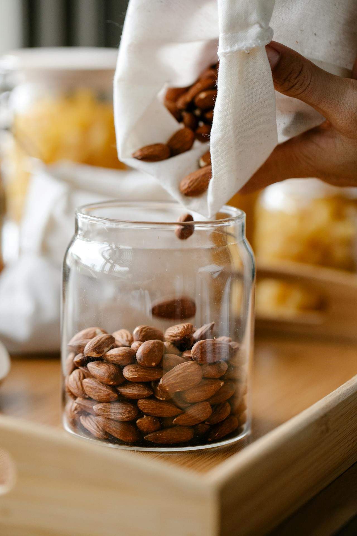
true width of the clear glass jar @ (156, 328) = 3.6 inches.
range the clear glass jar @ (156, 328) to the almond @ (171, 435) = 2.0 inches.
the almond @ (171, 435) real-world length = 0.9 inches.
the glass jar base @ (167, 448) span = 3.5 inches.
